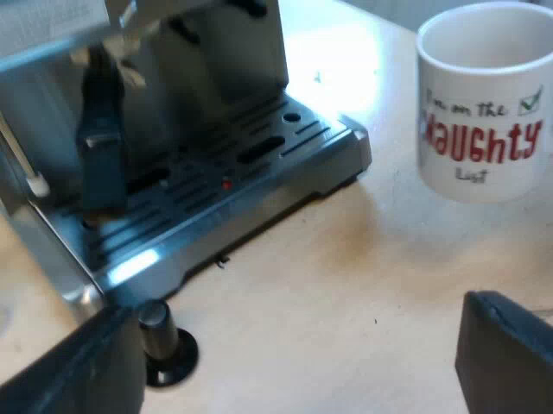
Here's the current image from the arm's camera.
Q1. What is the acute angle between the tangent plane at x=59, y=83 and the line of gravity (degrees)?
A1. approximately 2 deg

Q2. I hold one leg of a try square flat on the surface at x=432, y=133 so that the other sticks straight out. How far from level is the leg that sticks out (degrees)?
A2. approximately 9 deg

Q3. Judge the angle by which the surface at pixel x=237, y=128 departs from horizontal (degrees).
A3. approximately 1 deg

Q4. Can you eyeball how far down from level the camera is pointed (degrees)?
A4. approximately 44 deg

